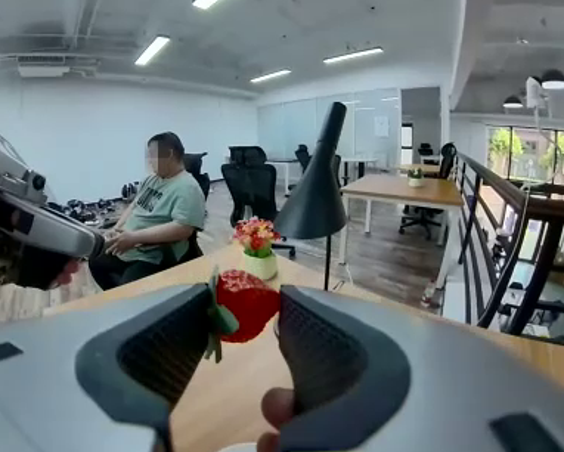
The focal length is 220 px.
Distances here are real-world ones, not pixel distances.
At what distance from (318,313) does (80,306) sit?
2.462 feet

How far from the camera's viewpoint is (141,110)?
3921 millimetres

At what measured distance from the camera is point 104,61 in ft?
9.00

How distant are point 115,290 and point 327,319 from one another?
76.7cm

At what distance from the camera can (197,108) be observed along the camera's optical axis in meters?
4.92

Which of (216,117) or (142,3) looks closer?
(142,3)

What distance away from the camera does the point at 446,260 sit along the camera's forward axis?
169.7cm

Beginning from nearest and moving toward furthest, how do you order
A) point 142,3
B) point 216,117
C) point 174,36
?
point 142,3 → point 174,36 → point 216,117

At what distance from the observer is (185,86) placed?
445.2 cm

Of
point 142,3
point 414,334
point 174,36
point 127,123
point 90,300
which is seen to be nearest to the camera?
point 414,334

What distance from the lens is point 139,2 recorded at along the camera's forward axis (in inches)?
72.61

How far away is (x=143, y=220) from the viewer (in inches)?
43.62

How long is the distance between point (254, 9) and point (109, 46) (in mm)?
2940

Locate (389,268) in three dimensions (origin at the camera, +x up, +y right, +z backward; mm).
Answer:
(-422, 1022, -2107)

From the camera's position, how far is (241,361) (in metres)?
0.45

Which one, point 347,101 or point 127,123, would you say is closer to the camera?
point 127,123

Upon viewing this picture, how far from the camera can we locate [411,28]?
9.934ft

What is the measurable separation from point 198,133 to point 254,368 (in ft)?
18.94

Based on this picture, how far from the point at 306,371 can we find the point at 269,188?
172.7 cm

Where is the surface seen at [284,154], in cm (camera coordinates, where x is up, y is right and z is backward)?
(192.5, 9.0, -580.3)

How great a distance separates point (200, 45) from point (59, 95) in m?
3.30

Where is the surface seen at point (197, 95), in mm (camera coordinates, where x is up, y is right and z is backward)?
(3374, -2172, -4820)

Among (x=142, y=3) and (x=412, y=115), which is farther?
(x=412, y=115)
